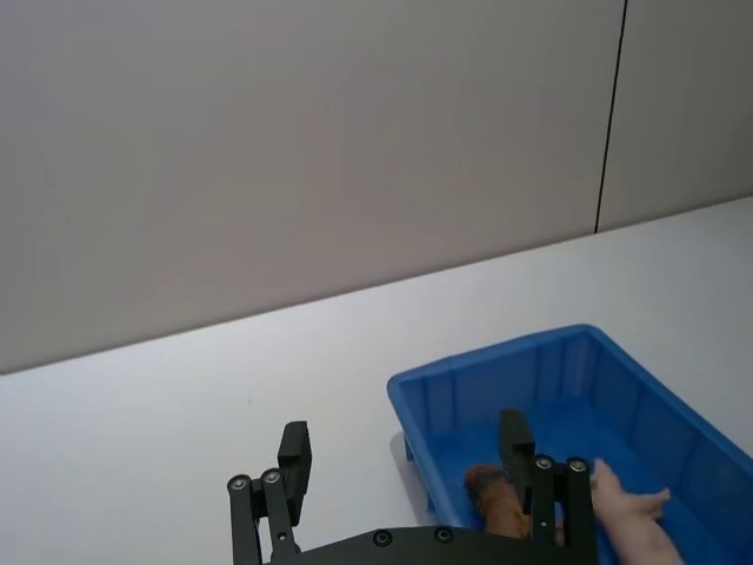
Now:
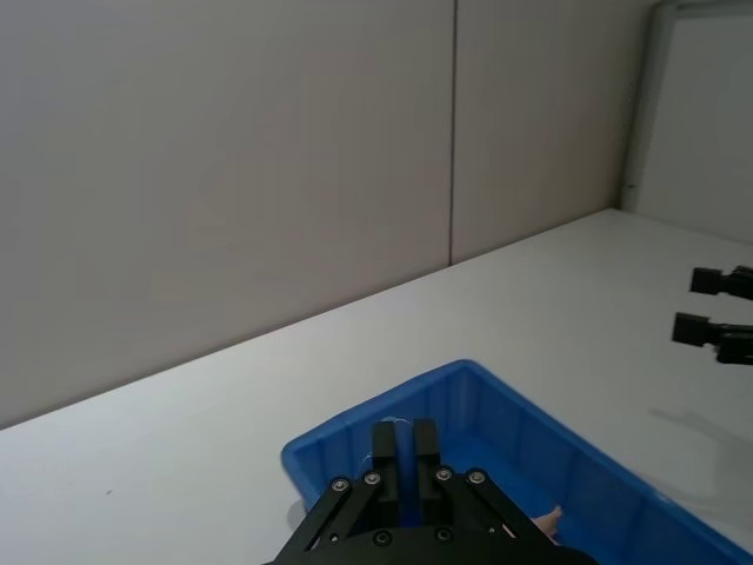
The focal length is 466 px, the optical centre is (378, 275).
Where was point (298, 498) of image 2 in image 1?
[400, 429]
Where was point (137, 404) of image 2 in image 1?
[278, 330]
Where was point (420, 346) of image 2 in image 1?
[545, 312]
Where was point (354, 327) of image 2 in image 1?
[479, 286]
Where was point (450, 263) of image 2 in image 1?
[595, 230]
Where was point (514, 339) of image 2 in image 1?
[655, 317]
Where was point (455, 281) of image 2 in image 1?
[596, 251]
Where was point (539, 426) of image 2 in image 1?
[658, 402]
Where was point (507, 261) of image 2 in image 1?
[662, 234]
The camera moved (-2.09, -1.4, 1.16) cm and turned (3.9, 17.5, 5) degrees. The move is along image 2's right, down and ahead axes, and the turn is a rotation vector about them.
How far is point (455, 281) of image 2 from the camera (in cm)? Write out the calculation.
Match in image 1: (596, 251)
Lens distortion: small
Without the rotation = (596, 251) rotated by (-3.9, -17.5, -5) degrees = (439, 272)
Parallax in x = 439 − 455 = -16 px
Pixels from centre = 439 − 378 = 61 px
Depth = (focal length × move right − pixels from centre × move ahead) ÷ parallax = (466 × (-2.09) − 61 × 1.16) ÷ (-16) = (-973.94 − 70.76) ÷ (-16) = -1044.7 ÷ (-16) = 65.3 cm
